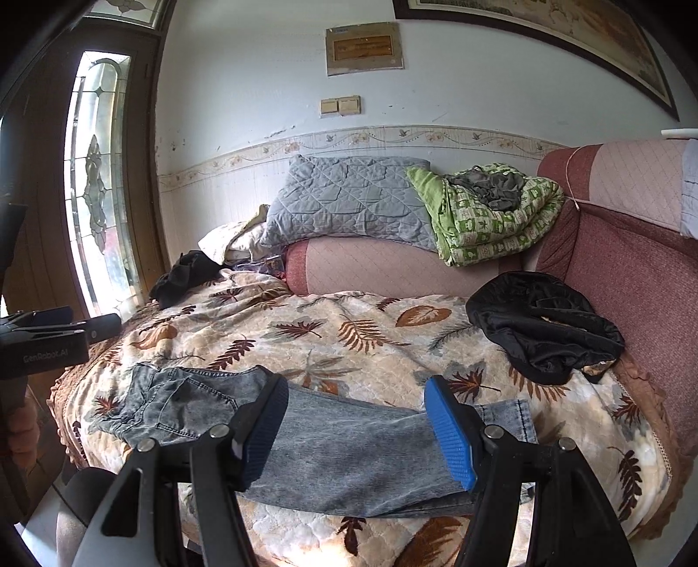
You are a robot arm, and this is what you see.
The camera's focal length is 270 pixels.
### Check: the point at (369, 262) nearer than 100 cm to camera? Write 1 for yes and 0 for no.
1

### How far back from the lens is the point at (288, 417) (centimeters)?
~36.7 cm

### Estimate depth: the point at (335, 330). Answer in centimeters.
~64.0 cm

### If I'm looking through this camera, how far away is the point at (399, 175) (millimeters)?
~834 mm

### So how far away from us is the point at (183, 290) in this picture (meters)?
~0.858 m

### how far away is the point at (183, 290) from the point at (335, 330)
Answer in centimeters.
~64.4 cm

